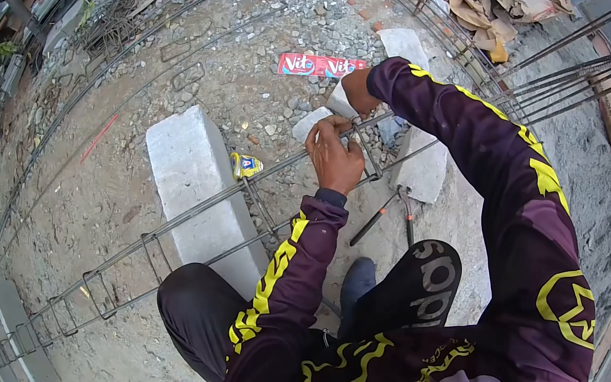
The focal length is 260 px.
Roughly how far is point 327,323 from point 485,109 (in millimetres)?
657

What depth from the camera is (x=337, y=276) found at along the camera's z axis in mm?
676

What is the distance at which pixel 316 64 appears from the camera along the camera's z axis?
710 mm

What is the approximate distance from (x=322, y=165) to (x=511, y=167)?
280 millimetres

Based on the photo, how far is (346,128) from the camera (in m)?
0.445

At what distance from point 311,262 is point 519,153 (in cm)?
30.9

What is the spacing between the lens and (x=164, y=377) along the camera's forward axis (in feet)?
1.998

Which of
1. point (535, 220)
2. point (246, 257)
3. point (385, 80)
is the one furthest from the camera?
point (246, 257)

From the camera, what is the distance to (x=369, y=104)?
1.226 feet

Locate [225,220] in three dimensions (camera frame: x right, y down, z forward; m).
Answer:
(-0.157, 0.058, 0.482)

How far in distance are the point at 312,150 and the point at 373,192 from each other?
32.5 centimetres

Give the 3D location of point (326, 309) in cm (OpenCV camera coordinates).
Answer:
(5.7, 33.5, 66.5)

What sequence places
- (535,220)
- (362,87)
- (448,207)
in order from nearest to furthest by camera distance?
(535,220)
(362,87)
(448,207)

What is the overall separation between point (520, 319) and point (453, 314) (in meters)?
0.732

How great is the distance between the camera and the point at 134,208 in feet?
2.208

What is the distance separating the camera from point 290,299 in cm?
32.9

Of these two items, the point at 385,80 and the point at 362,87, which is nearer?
the point at 385,80

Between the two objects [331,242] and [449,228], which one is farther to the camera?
[449,228]

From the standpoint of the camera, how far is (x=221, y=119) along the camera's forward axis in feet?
2.307

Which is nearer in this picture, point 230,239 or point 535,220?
point 535,220

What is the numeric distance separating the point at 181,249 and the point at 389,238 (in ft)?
1.794

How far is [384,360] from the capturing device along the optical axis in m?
0.246

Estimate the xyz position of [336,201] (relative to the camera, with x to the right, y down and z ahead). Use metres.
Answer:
(0.048, 0.016, 0.393)
